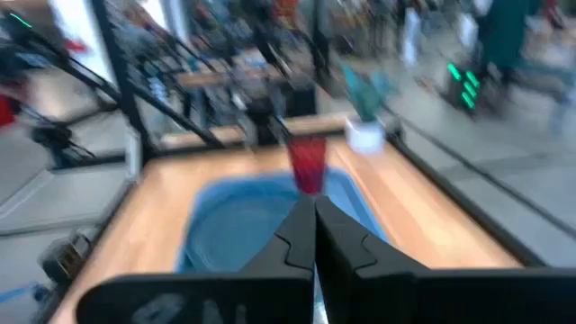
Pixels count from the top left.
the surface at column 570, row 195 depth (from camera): 5.8 feet
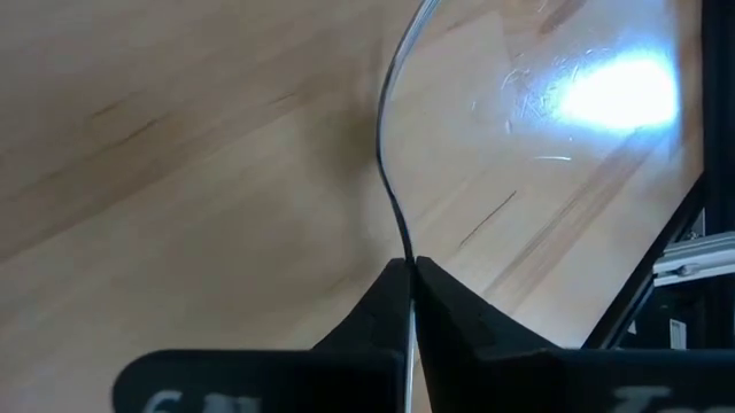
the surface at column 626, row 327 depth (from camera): 0.8 feet
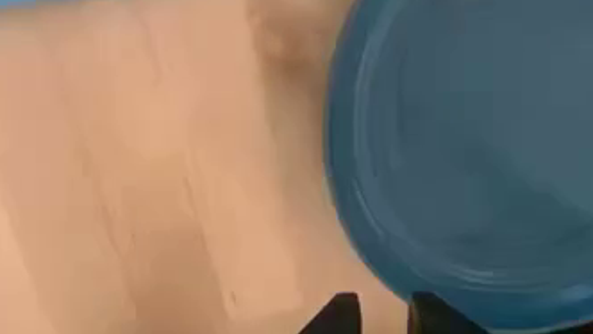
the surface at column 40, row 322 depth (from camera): 1.1 feet
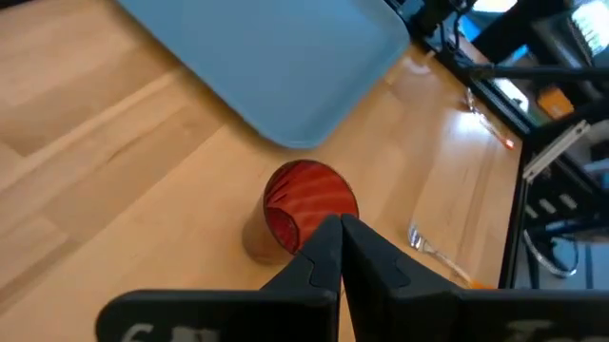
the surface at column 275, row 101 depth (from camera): 1.4 feet
